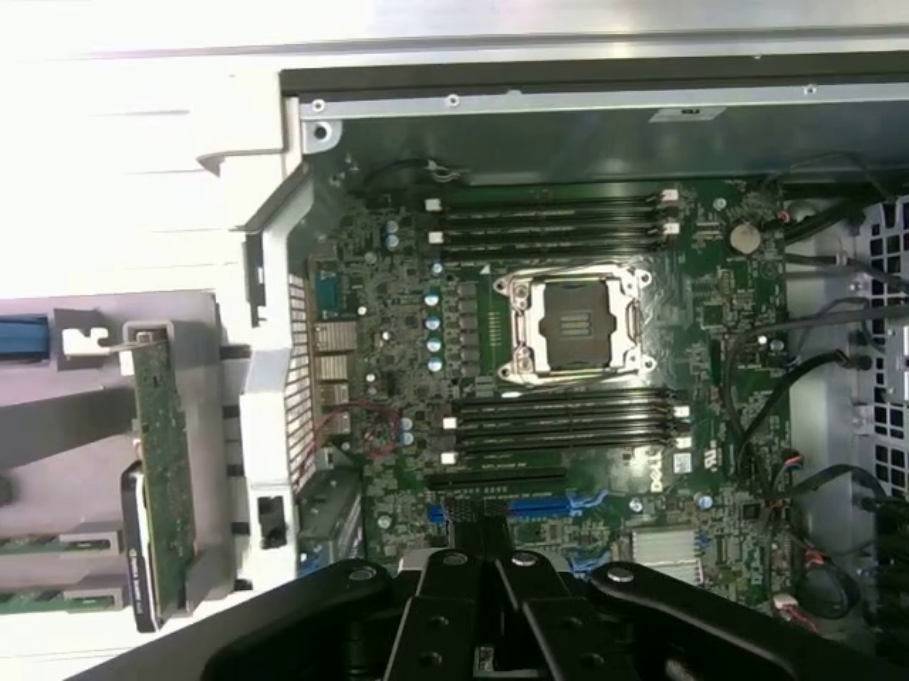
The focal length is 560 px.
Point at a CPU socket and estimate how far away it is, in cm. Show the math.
Location: (575, 315)
Endpoints: (512, 327), (640, 321)
Span in the image = √((640 - 512)² + (327 - 321)²) = 128 px
Actual span ≈ 8.2 cm
Depth = focal length · actual span / span in the image = 560 · 8.2 / 128 = 35.9 cm
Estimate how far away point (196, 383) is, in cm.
36.8
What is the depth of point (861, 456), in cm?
37.1
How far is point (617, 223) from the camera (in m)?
0.357
